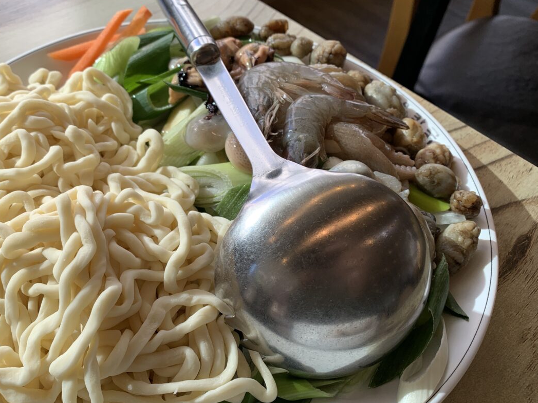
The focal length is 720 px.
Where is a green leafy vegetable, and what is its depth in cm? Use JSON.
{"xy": [417, 331], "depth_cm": 34.4}
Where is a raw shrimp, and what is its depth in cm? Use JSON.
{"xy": [303, 107], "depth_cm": 40.1}
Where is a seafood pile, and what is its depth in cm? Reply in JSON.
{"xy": [334, 125], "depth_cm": 41.0}
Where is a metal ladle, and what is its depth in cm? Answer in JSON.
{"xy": [308, 243], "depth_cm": 32.1}
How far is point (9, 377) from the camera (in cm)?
31.9
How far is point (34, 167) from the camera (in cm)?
39.0
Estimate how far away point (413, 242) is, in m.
0.331
